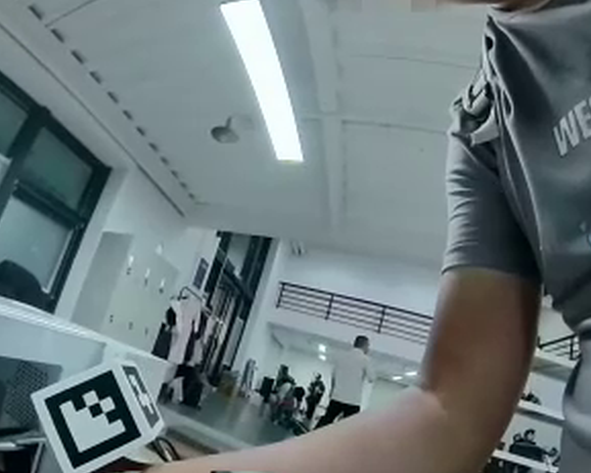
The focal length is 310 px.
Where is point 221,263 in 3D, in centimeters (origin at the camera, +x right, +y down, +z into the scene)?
(-108.5, 38.0, 462.5)

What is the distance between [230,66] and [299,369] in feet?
13.77

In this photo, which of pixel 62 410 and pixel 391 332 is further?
pixel 391 332

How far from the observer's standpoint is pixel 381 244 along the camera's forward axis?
11.673 ft

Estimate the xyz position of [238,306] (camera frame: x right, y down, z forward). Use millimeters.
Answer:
(-858, 1068, 4731)

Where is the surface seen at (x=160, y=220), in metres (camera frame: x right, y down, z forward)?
(-1.555, -0.249, 3.486)

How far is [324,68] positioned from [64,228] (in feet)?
8.40

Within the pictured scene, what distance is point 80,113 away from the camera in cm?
225.6

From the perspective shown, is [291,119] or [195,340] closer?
[291,119]

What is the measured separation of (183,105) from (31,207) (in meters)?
1.60

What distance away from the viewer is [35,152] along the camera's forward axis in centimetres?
217.5

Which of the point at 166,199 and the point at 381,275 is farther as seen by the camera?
the point at 381,275

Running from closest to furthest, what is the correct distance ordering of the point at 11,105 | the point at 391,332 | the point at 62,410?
the point at 62,410, the point at 11,105, the point at 391,332

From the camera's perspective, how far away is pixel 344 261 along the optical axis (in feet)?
16.95

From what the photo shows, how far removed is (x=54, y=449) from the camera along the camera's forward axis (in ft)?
0.39

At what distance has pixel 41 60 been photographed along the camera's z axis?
1770 millimetres

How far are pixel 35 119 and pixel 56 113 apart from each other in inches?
7.52

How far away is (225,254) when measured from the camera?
469.0 centimetres

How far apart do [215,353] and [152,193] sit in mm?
2729

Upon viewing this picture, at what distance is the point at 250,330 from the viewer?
15.483 feet

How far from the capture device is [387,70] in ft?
6.59

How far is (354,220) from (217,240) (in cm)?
205.0

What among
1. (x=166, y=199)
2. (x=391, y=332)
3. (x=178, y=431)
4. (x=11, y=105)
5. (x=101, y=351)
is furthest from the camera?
(x=391, y=332)
